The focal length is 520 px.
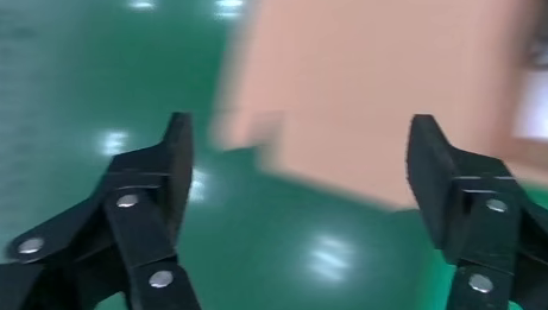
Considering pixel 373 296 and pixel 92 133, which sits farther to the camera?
pixel 92 133

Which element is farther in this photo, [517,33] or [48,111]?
[48,111]

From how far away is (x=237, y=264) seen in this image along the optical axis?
1.684ft

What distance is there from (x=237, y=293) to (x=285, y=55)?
0.237 metres

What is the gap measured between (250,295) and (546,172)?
0.950ft

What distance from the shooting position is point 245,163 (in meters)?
0.507

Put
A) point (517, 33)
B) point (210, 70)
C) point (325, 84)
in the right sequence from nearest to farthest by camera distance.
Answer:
point (517, 33) < point (325, 84) < point (210, 70)

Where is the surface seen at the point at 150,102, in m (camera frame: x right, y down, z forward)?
(-0.149, -0.064, 0.621)

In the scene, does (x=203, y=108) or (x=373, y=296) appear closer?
(x=373, y=296)

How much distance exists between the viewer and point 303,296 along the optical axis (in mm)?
457

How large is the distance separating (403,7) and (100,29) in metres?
0.498

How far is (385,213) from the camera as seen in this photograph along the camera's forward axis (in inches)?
15.86

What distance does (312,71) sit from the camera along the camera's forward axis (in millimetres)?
413

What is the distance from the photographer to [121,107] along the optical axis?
0.665 m

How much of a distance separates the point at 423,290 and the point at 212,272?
0.759 ft

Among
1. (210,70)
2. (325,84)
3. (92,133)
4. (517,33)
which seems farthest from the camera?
(92,133)

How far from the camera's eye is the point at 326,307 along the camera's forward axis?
44.2 cm

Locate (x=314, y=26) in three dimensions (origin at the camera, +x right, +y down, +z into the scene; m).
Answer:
(0.033, -0.104, 0.412)

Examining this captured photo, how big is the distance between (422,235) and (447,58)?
13.1cm

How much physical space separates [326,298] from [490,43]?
0.242 m

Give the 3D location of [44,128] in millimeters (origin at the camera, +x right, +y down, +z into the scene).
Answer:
(-373, -43, 836)

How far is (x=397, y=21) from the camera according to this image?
362 mm

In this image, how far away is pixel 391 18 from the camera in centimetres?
36.5
